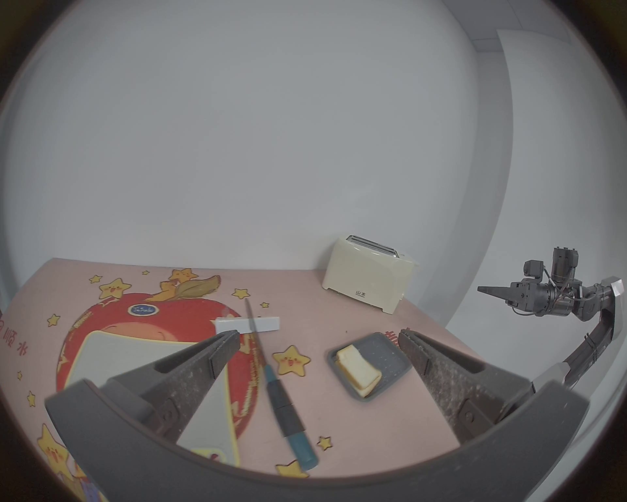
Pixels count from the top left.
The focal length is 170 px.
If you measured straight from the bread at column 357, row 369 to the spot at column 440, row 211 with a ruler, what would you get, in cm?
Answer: 101.1 centimetres
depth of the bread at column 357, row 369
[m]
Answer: 0.242 metres
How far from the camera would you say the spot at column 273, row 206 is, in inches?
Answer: 17.7 inches
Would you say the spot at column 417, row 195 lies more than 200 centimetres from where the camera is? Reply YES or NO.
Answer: NO
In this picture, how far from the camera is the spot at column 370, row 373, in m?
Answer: 0.237 metres
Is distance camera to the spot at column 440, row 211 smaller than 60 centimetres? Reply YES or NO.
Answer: NO
